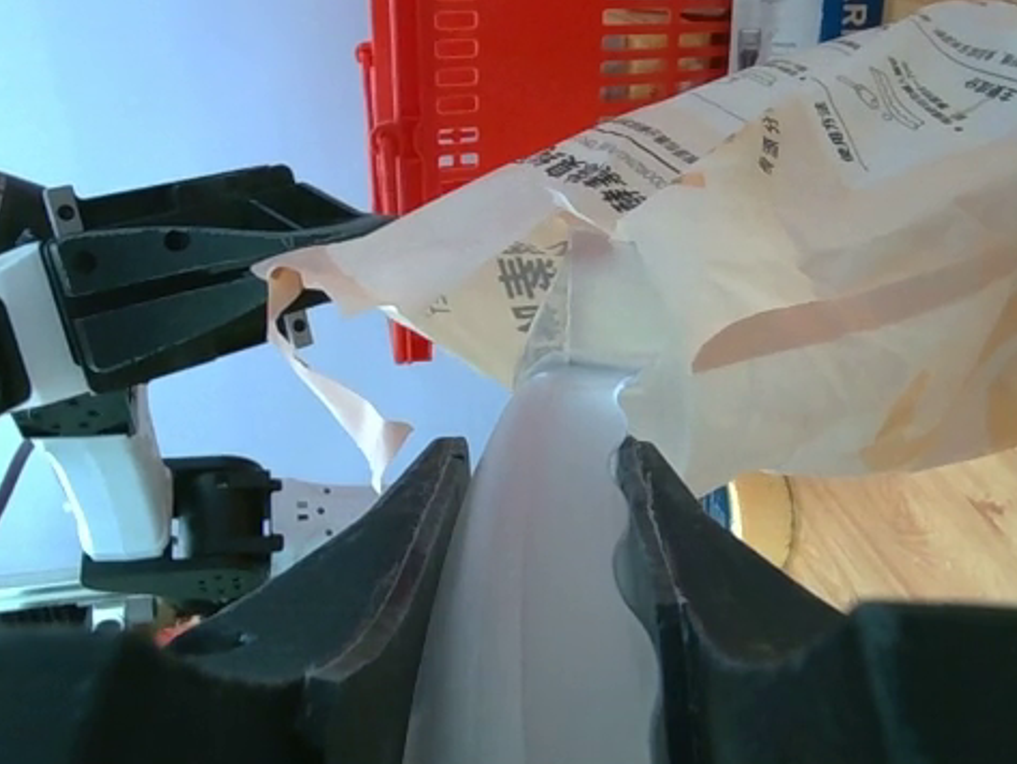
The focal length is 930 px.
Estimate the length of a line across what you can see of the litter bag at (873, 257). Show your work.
Actual size: about 11.2 cm
Endpoints: (815, 50), (930, 462)
Apparent size = sqrt((930 - 815)^2 + (462 - 50)^2) = 428 px
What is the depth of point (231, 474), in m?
0.689
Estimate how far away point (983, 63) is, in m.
0.238
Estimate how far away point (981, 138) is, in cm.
21.8
